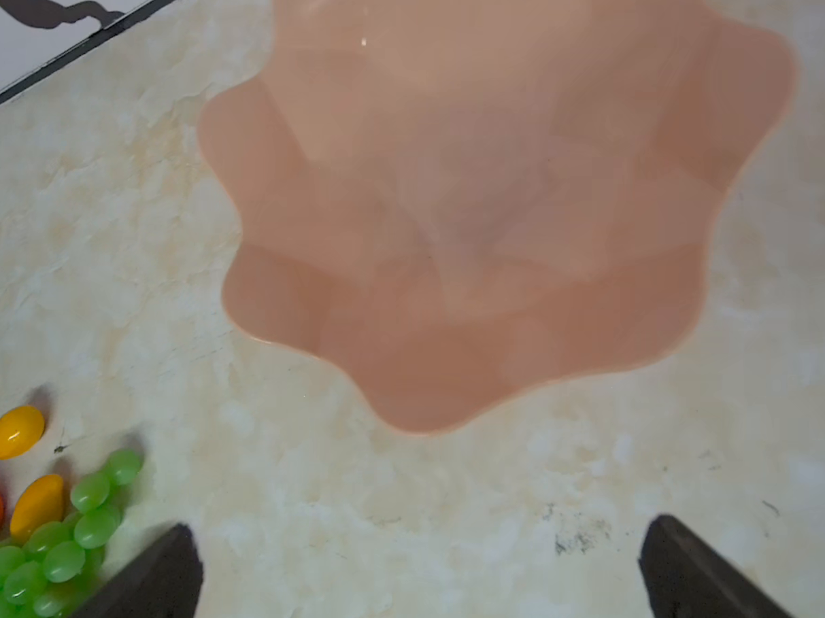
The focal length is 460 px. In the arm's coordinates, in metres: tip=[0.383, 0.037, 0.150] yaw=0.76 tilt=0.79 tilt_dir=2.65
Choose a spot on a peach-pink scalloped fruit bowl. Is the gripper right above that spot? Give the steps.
Peach-pink scalloped fruit bowl: pixel (492, 179)
Spot straight below the gripper: (514, 481)
Gap right in the picture ≈ -0.005 m
Gap up in the picture ≈ 0.152 m
Picture right, in the arm's axes = (cos(yaw), sin(yaw)) = (cos(0.76), sin(0.76)) = (0.725, 0.689)
Picture up, in the arm's axes = (-sin(yaw), cos(yaw)) = (-0.689, 0.725)
Move = gap right × picture right + gap up × picture up = -0.005 × (0.725, 0.689) + 0.152 × (-0.689, 0.725) = (-0.108, 0.107) m
Target = tip + move = (0.383, 0.037) + (-0.108, 0.107) = (0.275, 0.144) m
Distance to move = √((-0.108)² + 0.107²) = 0.152 m
Lined up (within 0.02 m)? 0.152 ≥ 0.02, so no
